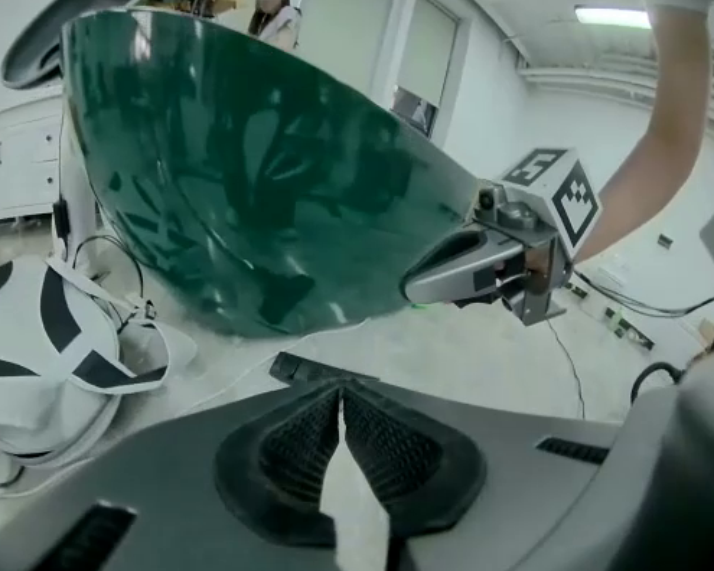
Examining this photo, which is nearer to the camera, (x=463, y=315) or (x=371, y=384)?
(x=371, y=384)

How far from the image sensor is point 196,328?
507mm

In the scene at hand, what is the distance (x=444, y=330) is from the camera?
76.7cm

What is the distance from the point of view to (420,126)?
6.467ft

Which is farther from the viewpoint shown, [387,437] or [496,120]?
[496,120]

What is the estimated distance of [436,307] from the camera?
0.89 meters

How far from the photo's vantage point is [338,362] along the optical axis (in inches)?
21.42

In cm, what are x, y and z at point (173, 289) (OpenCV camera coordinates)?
(-37.8, 1.2, 36.6)

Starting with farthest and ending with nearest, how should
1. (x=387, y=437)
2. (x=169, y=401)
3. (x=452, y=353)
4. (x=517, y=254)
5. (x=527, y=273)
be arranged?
(x=452, y=353) > (x=169, y=401) > (x=527, y=273) > (x=517, y=254) > (x=387, y=437)

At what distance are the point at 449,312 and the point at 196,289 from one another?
34.63 inches

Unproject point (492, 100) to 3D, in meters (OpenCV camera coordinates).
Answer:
(1.653, -2.152, 1.859)

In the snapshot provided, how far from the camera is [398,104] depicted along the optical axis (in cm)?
173.3

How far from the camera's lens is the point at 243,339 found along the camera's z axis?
0.52m

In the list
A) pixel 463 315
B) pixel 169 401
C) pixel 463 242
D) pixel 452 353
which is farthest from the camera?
pixel 463 315

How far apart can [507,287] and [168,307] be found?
786 mm

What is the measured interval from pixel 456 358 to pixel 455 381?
104 millimetres

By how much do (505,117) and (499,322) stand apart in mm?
2865

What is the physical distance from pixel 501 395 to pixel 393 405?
68.4 cm

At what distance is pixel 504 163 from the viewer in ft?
8.07

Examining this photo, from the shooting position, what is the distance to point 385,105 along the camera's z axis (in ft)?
4.86

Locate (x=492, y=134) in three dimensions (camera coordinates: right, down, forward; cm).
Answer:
(170.7, -182.2, 211.9)

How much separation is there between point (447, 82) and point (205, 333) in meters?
2.92

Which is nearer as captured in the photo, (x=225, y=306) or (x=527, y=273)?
(x=527, y=273)
